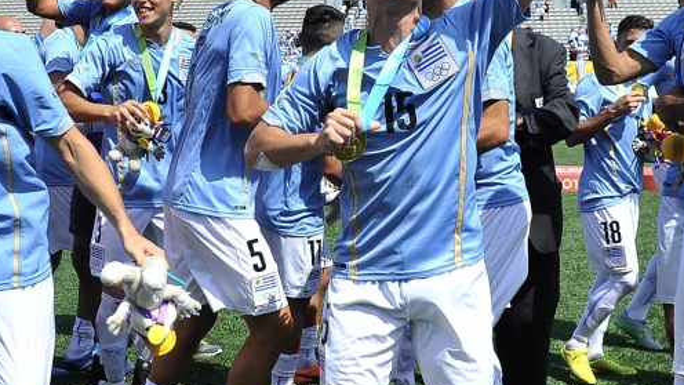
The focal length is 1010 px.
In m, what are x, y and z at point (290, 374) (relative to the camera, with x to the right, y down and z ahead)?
(-0.32, 1.10, 6.12)

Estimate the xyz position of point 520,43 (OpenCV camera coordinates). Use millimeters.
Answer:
(895, -751, 5139)

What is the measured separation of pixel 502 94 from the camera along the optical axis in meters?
4.36

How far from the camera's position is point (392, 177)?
355 cm

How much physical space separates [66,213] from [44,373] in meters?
4.02

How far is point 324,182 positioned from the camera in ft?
21.5

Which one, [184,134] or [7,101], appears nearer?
[7,101]

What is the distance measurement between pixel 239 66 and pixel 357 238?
4.12ft

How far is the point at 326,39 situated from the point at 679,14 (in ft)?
10.8

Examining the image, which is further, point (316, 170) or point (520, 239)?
point (316, 170)

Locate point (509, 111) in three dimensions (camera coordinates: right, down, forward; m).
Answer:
(0.73, -0.35, 4.44)

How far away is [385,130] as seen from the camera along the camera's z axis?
354cm

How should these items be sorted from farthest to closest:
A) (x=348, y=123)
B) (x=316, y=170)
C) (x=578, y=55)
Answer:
(x=578, y=55) → (x=316, y=170) → (x=348, y=123)

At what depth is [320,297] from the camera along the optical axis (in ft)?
25.3

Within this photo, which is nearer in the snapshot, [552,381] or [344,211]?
[344,211]

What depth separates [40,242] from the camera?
345 centimetres

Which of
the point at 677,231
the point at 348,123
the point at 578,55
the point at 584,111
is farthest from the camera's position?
the point at 578,55

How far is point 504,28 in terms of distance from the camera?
11.7 feet

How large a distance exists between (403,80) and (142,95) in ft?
8.33

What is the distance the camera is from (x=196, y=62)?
15.9 feet

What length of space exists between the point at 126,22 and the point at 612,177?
11.3ft

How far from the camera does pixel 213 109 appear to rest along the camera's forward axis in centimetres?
473

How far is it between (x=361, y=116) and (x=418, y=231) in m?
0.45
